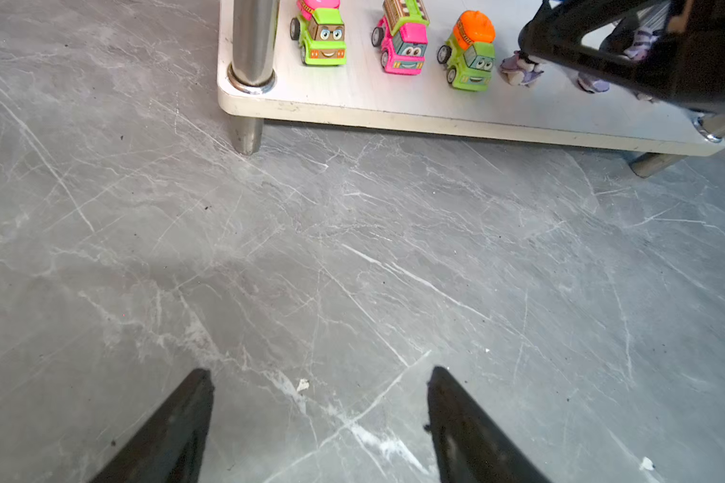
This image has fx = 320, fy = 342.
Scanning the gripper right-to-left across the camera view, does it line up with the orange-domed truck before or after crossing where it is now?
before
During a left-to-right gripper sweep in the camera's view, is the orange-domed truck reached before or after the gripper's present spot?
after
